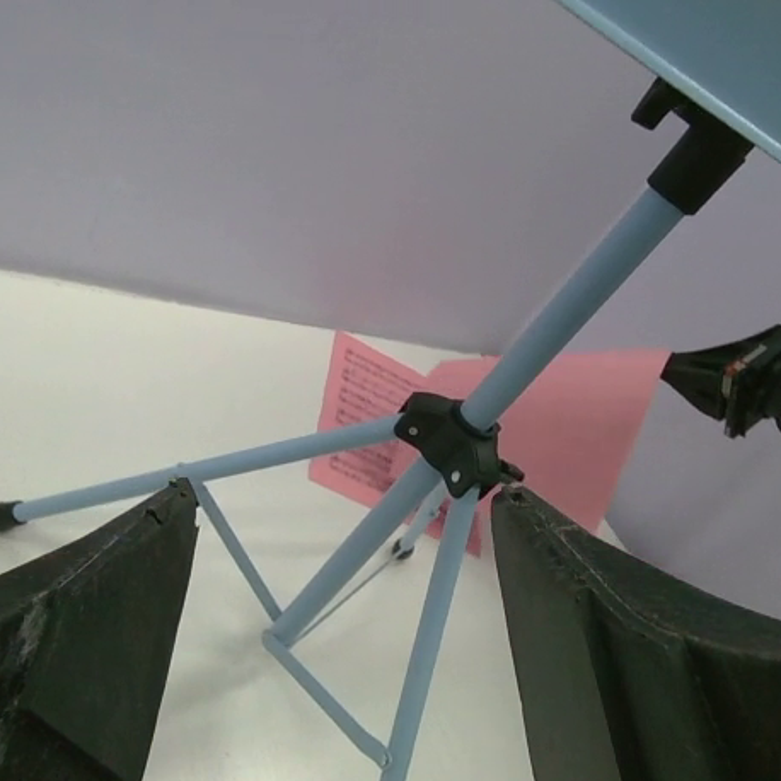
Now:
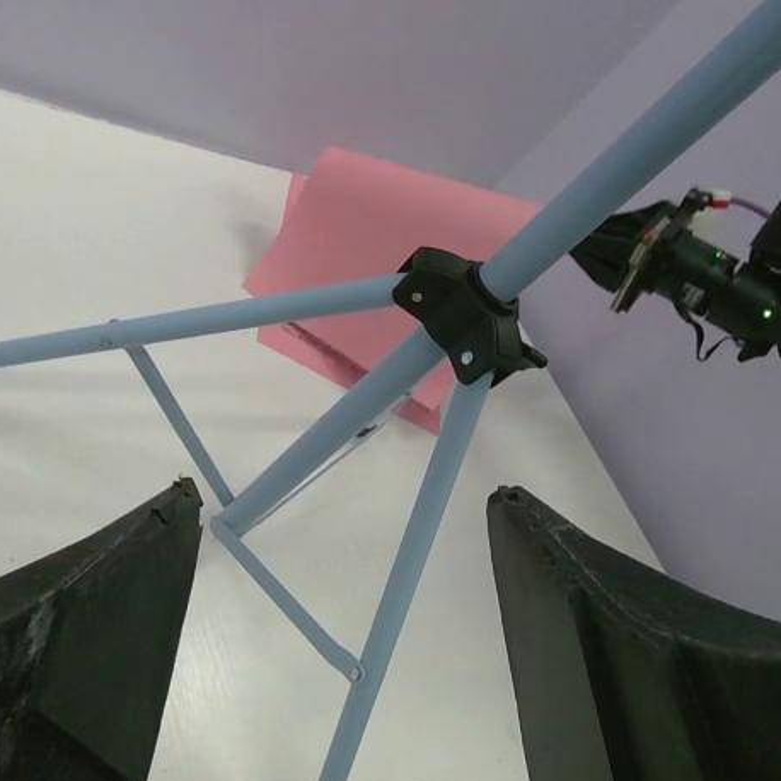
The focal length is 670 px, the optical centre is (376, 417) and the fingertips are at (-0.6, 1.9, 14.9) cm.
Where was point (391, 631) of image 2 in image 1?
[413, 714]
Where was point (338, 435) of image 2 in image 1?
[367, 547]
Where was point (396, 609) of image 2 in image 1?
[417, 692]
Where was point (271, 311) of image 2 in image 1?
[308, 446]
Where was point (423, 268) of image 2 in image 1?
[416, 408]
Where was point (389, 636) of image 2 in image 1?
[412, 719]
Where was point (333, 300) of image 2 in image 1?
[354, 437]
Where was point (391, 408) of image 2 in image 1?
[415, 526]
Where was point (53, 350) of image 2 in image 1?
[134, 490]
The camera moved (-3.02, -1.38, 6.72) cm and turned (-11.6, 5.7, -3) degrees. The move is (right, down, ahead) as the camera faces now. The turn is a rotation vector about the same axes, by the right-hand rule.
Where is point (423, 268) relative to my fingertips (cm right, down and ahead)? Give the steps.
In image 1: (416, 408)
Lens distortion: small
Corrected for the turn = (416, 408) rotated by (11.6, -5.7, 3) degrees = (353, 271)
Shift in x = 353 - 423 = -70 px
Pixels from centre = 353 - 376 = -23 px
Depth = (focal length · move right - pixels from centre · move ahead) / shift = (670 · (-3.02) - (-23) · 6.72) / (-70) = (-2023.4 - (-154.56)) / (-70) = -1868.84 / (-70) = 26.7 cm
Right of the camera = (x - centre x) · depth / focal length = (423 - 376) · 26.7 / 670 = 1.9 cm
Down from the camera = (y - centre y) · depth / focal length = (268 - 417) · 26.7 / 670 = -5.9 cm
From the fingertips = (right, down, depth) - fingertips = (1.9, -5.9, 26.7) - (-0.6, 1.9, 14.9) = (2.5, -7.8, 11.8) cm
Between the fingers? no
